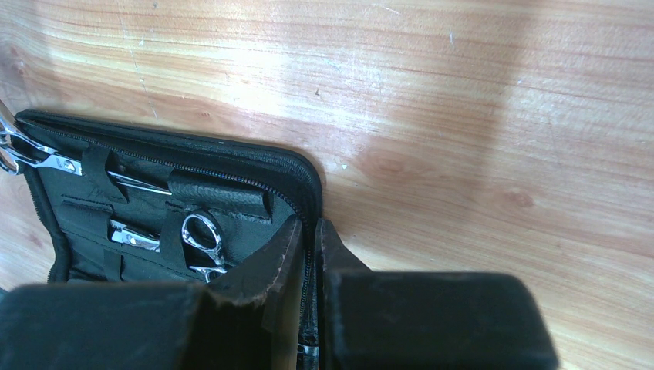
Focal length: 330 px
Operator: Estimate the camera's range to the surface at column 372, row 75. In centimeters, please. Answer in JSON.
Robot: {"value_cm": 11.6}
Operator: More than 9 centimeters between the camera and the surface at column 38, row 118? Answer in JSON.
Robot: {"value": true}
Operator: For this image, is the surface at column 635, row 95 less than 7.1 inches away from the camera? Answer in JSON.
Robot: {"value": true}
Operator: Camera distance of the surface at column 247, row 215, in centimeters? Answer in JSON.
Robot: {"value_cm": 15.6}
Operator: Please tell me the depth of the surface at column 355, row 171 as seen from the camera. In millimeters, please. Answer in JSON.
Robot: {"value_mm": 134}
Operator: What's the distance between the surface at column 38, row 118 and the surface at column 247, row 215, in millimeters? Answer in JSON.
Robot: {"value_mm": 154}
